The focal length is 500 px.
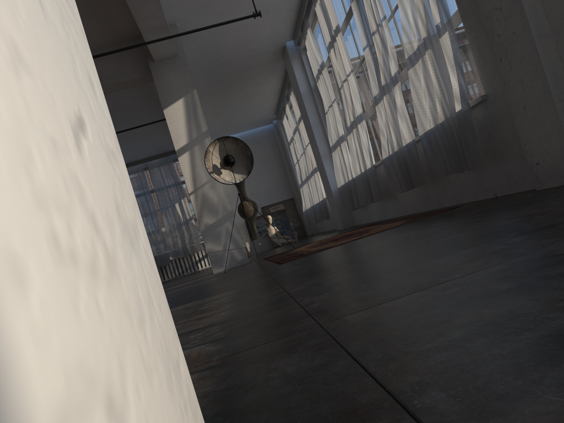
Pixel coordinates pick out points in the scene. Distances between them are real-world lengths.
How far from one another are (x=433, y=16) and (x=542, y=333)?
429 cm

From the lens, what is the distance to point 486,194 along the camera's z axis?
4612 millimetres

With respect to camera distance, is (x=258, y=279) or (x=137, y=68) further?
(x=137, y=68)

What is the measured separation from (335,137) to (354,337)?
27.3 ft

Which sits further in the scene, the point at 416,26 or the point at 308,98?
the point at 308,98

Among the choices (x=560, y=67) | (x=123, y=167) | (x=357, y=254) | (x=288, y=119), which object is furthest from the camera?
(x=288, y=119)

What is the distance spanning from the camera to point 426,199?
606 cm

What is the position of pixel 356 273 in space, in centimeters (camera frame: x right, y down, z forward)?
(31, 26, 207)

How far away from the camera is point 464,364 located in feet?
2.17

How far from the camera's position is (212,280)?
5.73m

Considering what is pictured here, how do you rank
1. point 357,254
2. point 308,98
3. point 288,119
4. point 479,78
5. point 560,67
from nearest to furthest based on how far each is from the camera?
point 357,254 < point 560,67 < point 479,78 < point 308,98 < point 288,119

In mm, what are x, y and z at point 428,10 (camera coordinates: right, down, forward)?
(1342, -1838, 4574)

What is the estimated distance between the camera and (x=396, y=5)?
5553 millimetres

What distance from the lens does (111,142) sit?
0.83 ft

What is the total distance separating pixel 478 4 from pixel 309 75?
22.3 ft

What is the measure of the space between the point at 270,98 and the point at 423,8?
9.55 meters

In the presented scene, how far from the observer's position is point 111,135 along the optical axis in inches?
10.1

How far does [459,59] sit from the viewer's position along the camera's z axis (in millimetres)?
4202

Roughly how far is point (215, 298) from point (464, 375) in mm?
2544

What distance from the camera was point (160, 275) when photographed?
16.2 m

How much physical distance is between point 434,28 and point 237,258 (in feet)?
15.2

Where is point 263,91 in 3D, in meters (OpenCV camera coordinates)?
(-0.48, -3.11, 13.05)

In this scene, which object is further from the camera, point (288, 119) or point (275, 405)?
point (288, 119)
